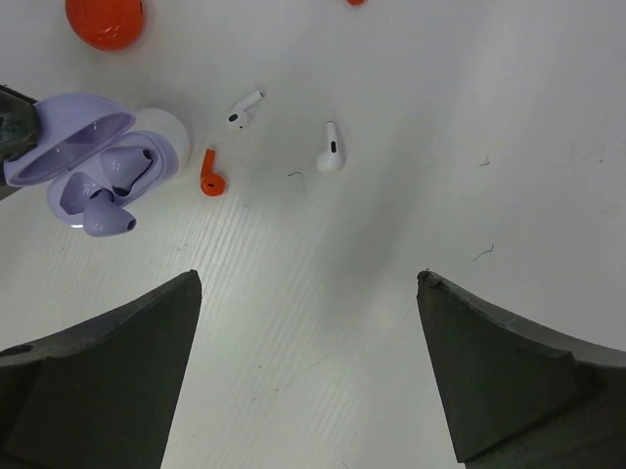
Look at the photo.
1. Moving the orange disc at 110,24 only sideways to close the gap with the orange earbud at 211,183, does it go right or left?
right
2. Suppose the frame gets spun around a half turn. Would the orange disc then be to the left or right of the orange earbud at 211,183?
right
